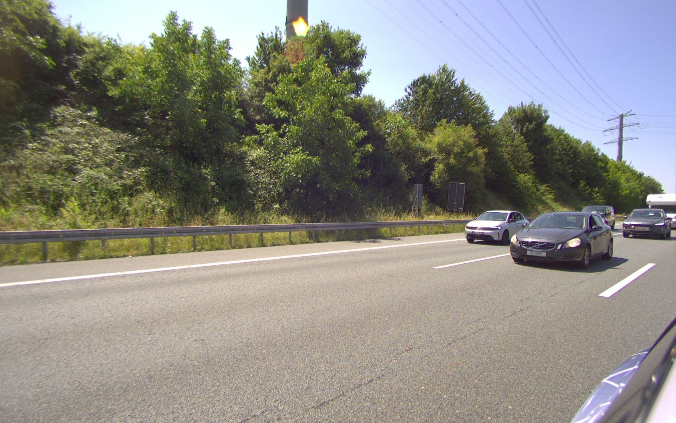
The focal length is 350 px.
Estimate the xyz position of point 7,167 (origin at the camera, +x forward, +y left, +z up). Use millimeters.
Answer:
(13177, 12280, 1446)

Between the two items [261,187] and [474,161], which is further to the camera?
[474,161]

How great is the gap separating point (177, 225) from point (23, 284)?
6.06 metres

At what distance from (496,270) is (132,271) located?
8.42 meters

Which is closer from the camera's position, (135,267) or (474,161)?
(135,267)

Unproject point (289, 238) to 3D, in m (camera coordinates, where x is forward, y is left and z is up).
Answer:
(14.70, 1.83, -1.24)

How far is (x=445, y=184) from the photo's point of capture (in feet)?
97.4

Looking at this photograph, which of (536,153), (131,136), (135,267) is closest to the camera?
(135,267)

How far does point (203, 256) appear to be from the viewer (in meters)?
10.3

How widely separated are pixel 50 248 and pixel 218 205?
279 inches

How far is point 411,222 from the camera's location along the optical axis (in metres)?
20.3

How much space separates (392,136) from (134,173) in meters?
23.1

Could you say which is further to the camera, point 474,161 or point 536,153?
point 536,153

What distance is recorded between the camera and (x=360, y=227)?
17.4 m

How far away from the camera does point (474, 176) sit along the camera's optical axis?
1155 inches

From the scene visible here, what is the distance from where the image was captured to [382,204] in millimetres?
23425

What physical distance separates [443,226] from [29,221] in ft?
66.3

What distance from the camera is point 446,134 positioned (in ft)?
99.2

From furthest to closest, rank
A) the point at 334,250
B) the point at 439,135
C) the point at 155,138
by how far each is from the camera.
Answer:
the point at 439,135 > the point at 155,138 > the point at 334,250

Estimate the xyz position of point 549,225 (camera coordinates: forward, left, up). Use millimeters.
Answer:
(11188, -6900, -566)

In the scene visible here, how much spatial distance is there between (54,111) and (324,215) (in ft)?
45.3

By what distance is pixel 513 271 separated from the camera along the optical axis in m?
8.27

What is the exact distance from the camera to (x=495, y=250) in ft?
41.0
